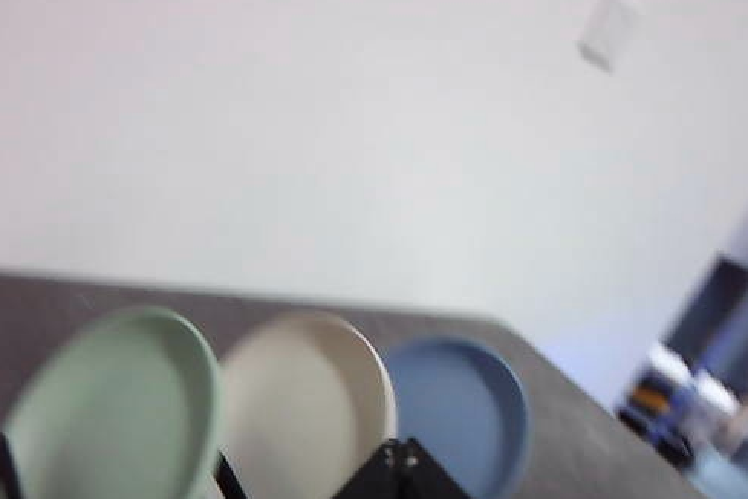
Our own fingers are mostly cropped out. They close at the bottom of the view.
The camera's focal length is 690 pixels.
Right now, the green plate seen at column 104, row 452 is 392 millimetres from the gripper tips.
